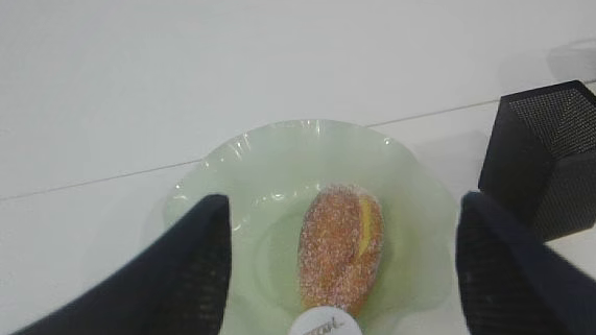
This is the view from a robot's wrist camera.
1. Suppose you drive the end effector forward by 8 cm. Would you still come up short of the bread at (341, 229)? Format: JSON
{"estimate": true}
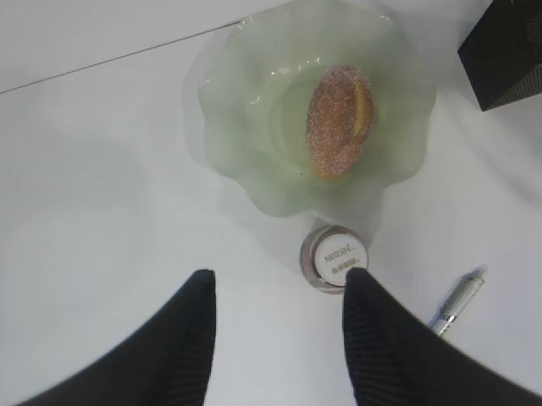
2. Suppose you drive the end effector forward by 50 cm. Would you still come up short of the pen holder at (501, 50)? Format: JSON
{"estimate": false}
